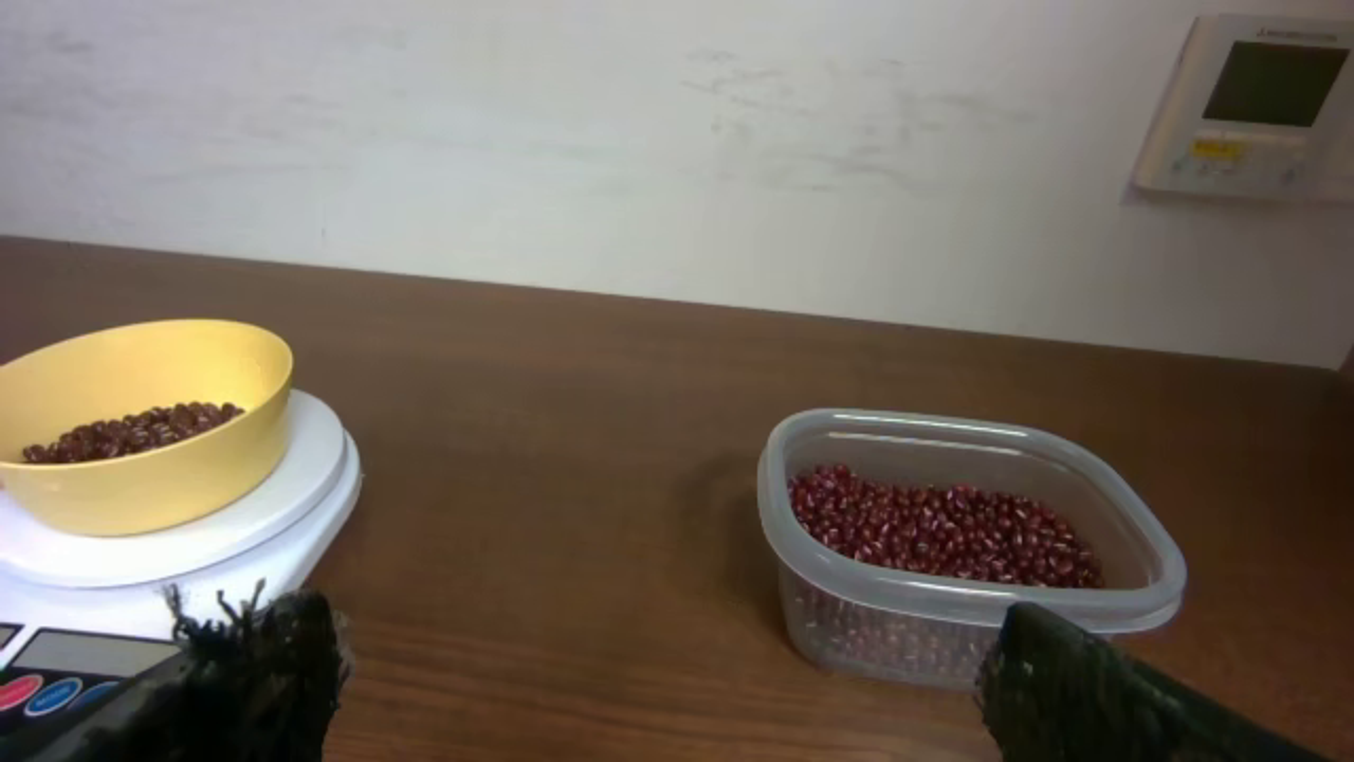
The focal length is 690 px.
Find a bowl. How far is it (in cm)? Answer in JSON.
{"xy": [147, 485], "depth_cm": 25.9}
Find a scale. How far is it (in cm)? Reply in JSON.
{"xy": [267, 519], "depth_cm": 29.5}
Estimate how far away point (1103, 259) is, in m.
0.582
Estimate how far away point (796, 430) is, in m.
0.318
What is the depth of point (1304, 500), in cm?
43.1
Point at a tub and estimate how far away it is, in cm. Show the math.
Position in the image: (963, 623)
Opposite edges: (765, 529), (1185, 582)
Apparent span = √((1185 - 765)² + (582 - 529)²) = 423 px
Physical span ≈ 15.3 cm
Depth = focal length · physical span / apparent span = 690 · 15.3 / 423 = 25.0 cm
